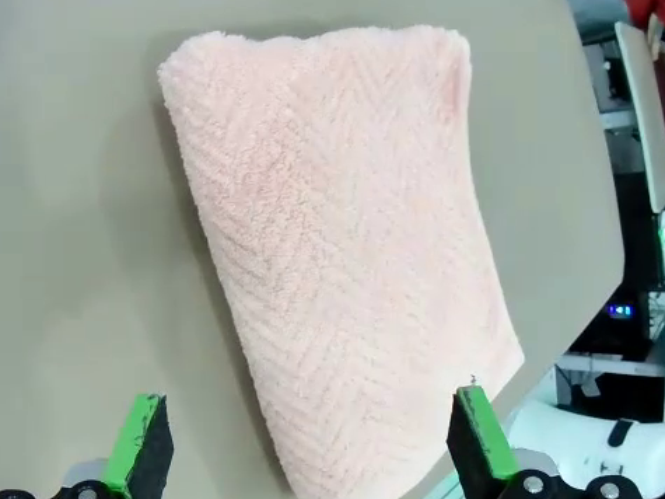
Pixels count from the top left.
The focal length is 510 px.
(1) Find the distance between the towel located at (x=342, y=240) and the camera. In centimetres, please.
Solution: Approx. 24.7 centimetres
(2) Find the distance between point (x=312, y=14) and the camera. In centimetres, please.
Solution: Approx. 31.7 centimetres
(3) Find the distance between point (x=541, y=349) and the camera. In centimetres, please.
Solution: Approx. 50.3 centimetres
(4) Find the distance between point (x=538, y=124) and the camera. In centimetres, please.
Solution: Approx. 53.0 centimetres
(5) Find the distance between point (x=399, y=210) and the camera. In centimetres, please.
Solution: Approx. 27.5 centimetres
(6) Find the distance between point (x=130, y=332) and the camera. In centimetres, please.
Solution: Approx. 22.9 centimetres
